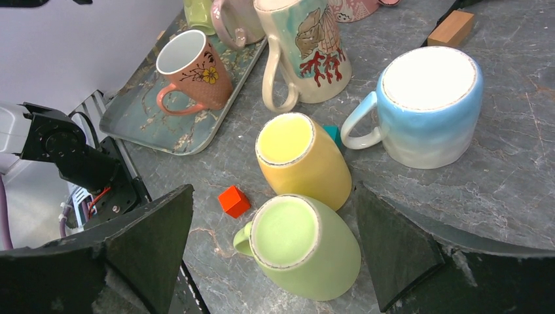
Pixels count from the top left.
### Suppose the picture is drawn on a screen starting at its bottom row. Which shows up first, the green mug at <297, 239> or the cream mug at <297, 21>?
the green mug

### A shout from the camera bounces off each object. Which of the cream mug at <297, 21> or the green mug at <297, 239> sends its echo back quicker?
the green mug

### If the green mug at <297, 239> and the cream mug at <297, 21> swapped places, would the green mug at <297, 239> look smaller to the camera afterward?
yes

